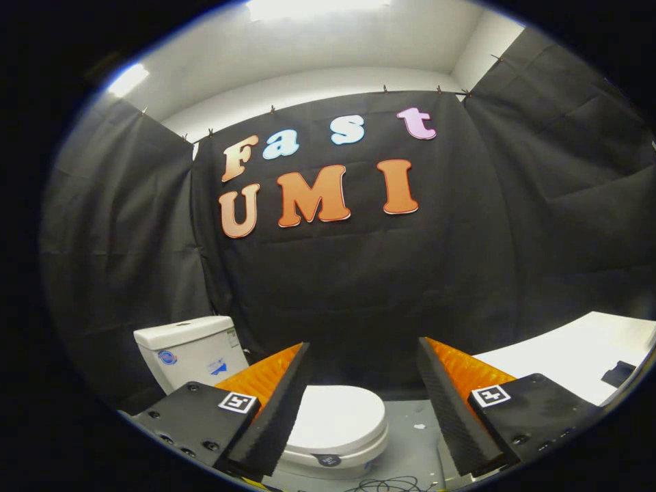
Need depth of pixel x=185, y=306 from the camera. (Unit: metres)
1.188 m.
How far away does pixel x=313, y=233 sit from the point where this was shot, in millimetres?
1199 mm.
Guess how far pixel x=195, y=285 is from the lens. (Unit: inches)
51.0 in.
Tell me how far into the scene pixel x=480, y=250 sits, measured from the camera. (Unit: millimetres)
930 mm.
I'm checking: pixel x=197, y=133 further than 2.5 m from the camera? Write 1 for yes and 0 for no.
0
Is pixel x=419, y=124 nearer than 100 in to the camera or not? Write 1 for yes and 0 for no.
1
